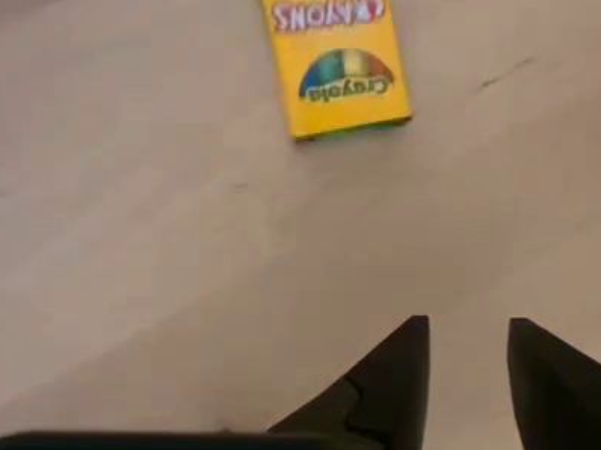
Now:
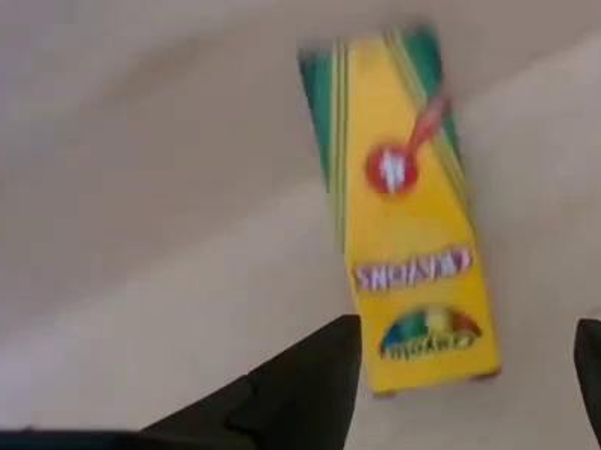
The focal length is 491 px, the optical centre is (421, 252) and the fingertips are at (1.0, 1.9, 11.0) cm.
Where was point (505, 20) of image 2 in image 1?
out of view
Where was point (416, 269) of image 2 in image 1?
[332, 12]
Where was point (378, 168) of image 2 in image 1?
out of view
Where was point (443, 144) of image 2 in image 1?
out of view
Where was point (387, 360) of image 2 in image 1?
[307, 101]
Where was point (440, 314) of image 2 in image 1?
[356, 58]
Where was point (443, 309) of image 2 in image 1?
[359, 53]
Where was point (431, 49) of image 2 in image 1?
out of view
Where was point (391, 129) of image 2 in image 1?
out of view
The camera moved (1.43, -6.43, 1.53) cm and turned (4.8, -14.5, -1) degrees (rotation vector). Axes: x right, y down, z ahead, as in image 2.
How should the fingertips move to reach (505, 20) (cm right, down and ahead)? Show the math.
Match in image 1: out of view, so can't triangulate
Depth by eye ≈ 14.1 cm
Right of the camera = (x − centre x) × depth ÷ focal length = (505 − 421) × 14.1 ÷ 491 = 2.4 cm
Down from the camera = (y − centre y) × depth ÷ focal length = (20 − 252) × 14.1 ÷ 491 = -6.7 cm
From the fingertips = (right, down, depth) − fingertips = (2.4, -6.7, 14.1) − (1.0, 1.9, 11.0) = (1.4, -8.6, 3.1) cm
Between the fingers? no
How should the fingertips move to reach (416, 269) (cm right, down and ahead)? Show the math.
Match in image 1: (332, 12)
Lens distortion: small
With the camera's turn undone = (332, 12) rotated by (-4.8, 14.5, 1) degrees = (462, 63)
Shift in y = 63 − 269 = -206 px
Pixels from centre = 63 − 252 = -189 px
Depth = (focal length × move down − pixels from centre × move ahead) ÷ shift = (491 × (-6.43) − (-189) × 1.53) ÷ (-206) = (-3157.13 − (-289.17)) ÷ (-206) = -2867.96 ÷ (-206) = 13.9 cm
Right of the camera = (x − centre x) × depth ÷ focal length = (416 − 421) × 13.9 ÷ 491 = -0.1 cm
Down from the camera = (y − centre y) × depth ÷ focal length = (269 − 252) × 13.9 ÷ 491 = 0.5 cm
From the fingertips = (right, down, depth) − fingertips = (-0.1, 0.5, 13.9) − (1.0, 1.9, 11.0) = (-1.1, -1.4, 2.9) cm
Between the fingers? no
